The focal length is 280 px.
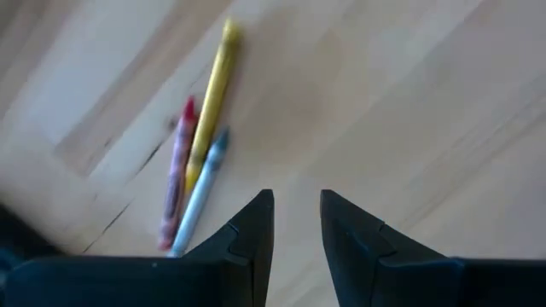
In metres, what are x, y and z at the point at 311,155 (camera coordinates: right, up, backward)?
(0.021, 0.000, -0.154)

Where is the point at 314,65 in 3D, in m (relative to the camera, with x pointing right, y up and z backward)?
(0.020, 0.047, -0.142)

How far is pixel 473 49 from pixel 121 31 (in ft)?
0.589

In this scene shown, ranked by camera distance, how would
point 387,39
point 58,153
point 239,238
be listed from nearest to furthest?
1. point 239,238
2. point 387,39
3. point 58,153

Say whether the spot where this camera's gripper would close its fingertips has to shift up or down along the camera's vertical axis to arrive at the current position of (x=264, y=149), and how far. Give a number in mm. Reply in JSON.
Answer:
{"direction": "up", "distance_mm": 23}

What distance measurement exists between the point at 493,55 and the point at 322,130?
0.302 feet

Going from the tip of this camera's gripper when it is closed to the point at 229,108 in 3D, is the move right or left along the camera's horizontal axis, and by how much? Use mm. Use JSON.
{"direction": "left", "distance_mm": 35}

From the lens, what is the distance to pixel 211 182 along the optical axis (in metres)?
0.157

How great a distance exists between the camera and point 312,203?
0.161 metres

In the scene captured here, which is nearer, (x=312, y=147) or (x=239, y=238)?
(x=239, y=238)

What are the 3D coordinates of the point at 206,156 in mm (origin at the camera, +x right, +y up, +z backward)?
(-38, 0, -153)

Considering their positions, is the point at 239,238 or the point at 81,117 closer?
the point at 239,238

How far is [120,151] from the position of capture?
0.159 metres

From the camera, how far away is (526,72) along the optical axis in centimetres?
13.7

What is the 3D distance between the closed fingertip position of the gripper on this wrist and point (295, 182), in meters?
0.049

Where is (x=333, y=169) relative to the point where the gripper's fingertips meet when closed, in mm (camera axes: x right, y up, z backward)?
(23, 12, -46)

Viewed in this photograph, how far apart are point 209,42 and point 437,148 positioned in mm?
134

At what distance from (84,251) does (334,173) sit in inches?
6.61

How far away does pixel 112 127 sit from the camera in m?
0.156

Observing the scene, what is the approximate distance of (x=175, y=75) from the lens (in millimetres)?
147

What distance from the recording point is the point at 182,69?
146mm

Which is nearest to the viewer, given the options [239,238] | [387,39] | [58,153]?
[239,238]

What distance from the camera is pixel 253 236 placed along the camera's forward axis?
0.067 meters

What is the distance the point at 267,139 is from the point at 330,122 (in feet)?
0.116

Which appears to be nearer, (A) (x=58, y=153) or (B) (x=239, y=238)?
(B) (x=239, y=238)

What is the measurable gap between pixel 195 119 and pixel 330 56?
7.9 cm

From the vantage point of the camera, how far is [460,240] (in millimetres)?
162
